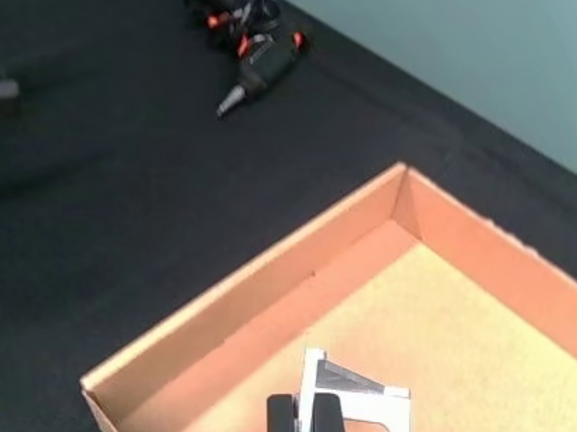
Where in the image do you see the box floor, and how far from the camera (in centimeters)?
(487, 417), 26 centimetres

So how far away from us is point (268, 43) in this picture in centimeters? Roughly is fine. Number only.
41

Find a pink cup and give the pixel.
Not found.

